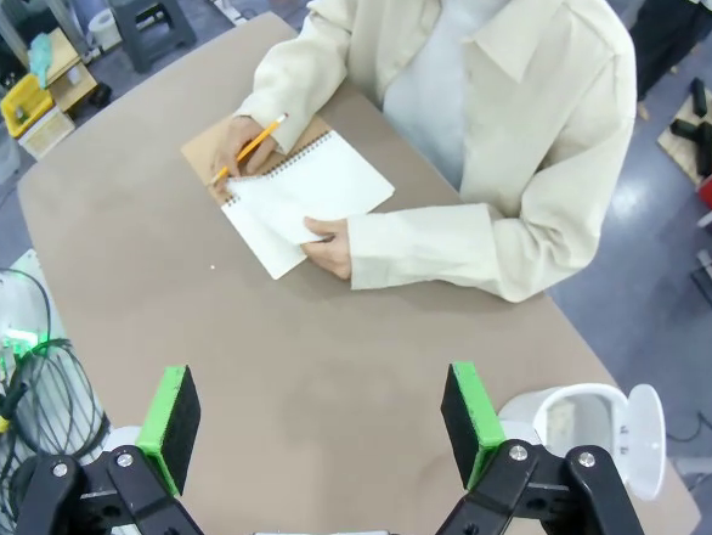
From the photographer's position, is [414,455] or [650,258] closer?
[414,455]

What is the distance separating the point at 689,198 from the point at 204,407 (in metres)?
2.10

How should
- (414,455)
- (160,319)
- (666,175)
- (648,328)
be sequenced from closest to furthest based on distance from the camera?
(414,455)
(160,319)
(648,328)
(666,175)

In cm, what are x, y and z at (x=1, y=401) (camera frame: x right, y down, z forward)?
(-63.6, 23.9, 58.1)

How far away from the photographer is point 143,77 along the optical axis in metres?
1.85

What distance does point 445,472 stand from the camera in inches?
19.95

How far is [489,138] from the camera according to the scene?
53.4cm

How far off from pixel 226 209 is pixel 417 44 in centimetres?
35.7

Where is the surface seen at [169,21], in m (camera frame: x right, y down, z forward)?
(-0.891, -1.174, 1.748)

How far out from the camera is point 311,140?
0.65 metres

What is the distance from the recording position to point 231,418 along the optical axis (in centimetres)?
52.9

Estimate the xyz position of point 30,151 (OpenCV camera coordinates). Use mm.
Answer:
(-1493, -534, 1588)

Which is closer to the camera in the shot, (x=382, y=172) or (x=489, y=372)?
(x=489, y=372)

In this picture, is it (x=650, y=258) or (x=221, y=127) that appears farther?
(x=650, y=258)

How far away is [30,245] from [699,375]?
288.9 cm

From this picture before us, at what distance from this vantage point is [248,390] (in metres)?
0.54

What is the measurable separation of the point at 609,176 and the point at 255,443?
1.766 feet

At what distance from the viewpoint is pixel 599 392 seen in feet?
1.36

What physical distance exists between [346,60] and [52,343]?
731mm

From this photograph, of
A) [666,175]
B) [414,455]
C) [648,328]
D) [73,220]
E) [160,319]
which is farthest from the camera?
[666,175]

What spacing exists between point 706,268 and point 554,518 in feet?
6.58

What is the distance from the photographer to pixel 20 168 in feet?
5.59

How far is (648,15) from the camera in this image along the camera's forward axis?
3.940 feet
